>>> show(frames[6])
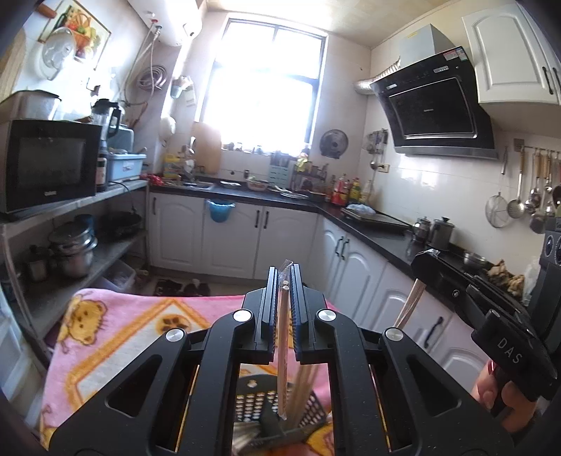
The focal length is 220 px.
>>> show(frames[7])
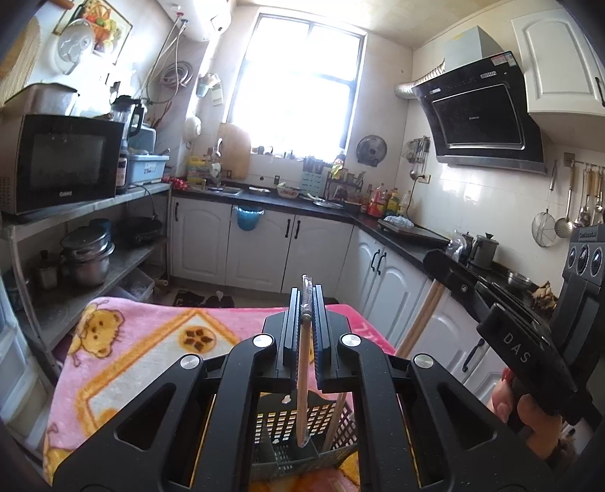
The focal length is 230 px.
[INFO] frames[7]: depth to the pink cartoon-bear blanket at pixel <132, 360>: 0.3 metres
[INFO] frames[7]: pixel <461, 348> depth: 0.6 metres
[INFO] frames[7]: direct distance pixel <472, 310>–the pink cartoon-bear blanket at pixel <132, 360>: 0.5 metres
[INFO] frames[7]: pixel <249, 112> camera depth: 1.8 metres
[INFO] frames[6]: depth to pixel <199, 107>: 1.7 metres
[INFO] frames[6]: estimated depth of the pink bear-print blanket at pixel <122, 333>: 0.4 metres
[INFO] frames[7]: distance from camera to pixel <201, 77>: 1.4 metres
